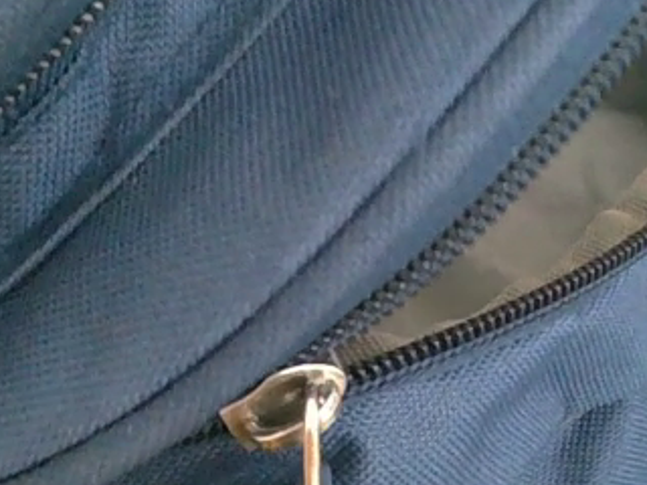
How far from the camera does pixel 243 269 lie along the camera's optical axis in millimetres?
96

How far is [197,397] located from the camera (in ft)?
0.32

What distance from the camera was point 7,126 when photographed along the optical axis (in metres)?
0.10

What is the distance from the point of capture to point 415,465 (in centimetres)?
10.4

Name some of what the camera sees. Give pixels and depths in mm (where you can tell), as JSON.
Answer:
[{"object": "backpack", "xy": [172, 102]}, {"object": "slider", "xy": [284, 403], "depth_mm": 92}]

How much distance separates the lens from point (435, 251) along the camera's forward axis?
0.318 ft

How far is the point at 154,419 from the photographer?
98 mm

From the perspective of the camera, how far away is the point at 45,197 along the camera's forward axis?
0.11 m

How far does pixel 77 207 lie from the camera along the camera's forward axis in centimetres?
10.8

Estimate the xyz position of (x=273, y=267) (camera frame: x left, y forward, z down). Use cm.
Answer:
(0.6, 9.5, 0.3)
